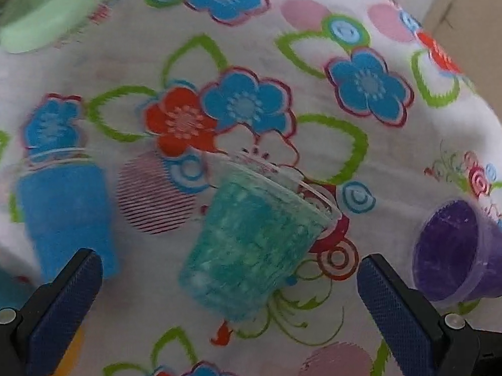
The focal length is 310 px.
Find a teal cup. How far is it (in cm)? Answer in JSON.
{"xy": [254, 240], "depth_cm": 14.7}
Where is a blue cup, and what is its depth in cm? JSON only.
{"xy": [64, 209], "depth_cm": 16.0}
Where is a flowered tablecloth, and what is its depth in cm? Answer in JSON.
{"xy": [224, 25], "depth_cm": 27.7}
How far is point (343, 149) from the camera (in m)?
0.225
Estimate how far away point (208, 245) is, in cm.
15.6
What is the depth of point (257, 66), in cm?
25.7
